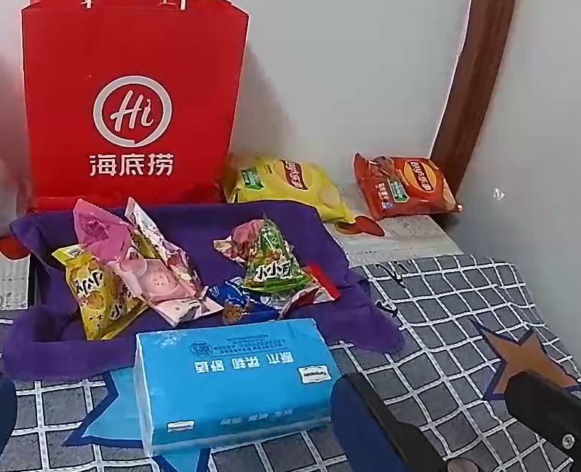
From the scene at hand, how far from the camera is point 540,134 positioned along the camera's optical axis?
64.6 cm

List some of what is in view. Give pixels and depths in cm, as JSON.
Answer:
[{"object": "blue tissue pack", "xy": [233, 385], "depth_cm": 30.9}, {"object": "green packet", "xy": [273, 263], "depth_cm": 42.4}, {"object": "red paper bag", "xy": [134, 100], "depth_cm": 43.3}, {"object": "yellow packet", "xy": [102, 294], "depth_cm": 35.3}, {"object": "pink packet", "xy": [153, 270], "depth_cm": 39.3}, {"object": "purple cloth-lined tray", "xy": [334, 252], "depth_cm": 51.3}]

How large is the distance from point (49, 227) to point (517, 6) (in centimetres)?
80.4

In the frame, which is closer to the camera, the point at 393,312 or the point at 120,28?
the point at 120,28

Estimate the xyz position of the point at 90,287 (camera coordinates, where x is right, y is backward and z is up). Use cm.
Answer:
(-16.8, -34.9, -4.4)

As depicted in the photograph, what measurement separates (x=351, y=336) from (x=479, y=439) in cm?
17.4

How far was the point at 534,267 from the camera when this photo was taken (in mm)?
679

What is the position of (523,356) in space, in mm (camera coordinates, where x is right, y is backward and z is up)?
(304, -497, -142)

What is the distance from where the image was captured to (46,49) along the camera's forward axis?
1.172 feet

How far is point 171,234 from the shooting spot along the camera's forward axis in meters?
0.518

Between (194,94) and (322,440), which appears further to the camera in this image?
(194,94)

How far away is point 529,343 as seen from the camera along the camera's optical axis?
52.5cm

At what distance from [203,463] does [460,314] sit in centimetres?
37.3

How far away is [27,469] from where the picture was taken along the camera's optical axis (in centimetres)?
25.3

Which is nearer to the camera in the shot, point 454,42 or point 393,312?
point 393,312

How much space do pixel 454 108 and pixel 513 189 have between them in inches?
7.00

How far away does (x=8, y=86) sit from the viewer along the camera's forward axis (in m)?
0.445

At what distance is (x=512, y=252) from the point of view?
28.38 inches
